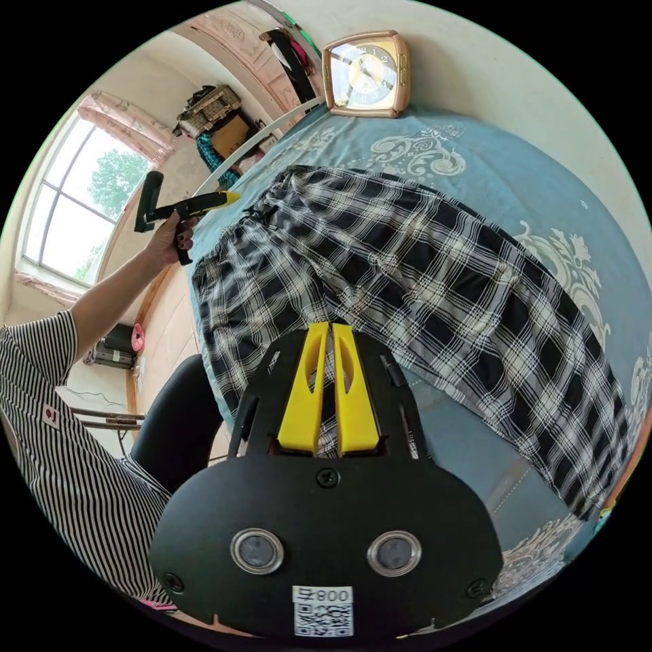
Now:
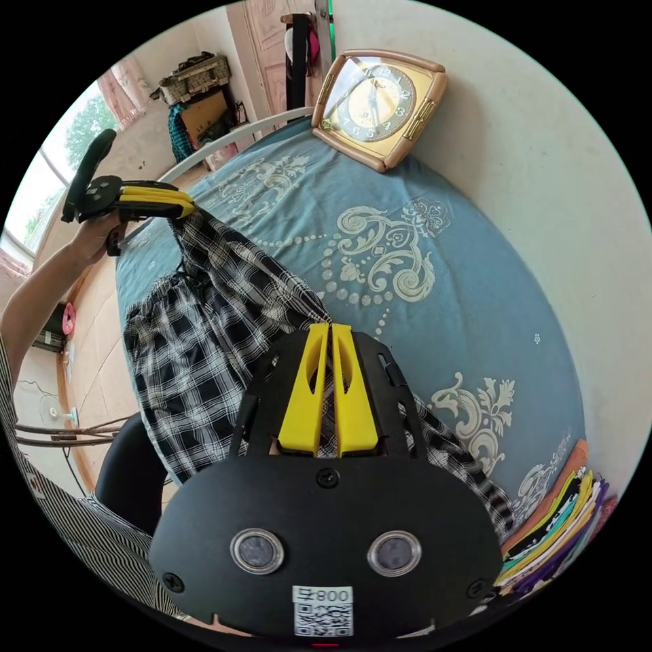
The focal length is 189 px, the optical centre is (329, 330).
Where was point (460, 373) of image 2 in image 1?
[525, 222]
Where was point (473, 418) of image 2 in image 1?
[561, 268]
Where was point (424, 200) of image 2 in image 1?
[437, 123]
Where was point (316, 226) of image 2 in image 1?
[354, 155]
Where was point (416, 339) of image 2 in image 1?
[469, 198]
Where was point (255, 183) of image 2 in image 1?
[296, 153]
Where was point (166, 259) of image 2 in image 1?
[230, 220]
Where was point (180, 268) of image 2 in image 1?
[245, 214]
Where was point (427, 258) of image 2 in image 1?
[453, 151]
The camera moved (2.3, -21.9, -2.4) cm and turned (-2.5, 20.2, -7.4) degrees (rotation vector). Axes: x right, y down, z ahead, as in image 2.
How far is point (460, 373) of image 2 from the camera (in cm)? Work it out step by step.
In image 1: (525, 222)
Lens distortion: too large to triangulate
Estimated depth ≈ 28.3 cm
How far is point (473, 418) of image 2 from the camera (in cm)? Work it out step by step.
In image 1: (561, 268)
Lens distortion: too large to triangulate
Estimated depth ≈ 26.4 cm
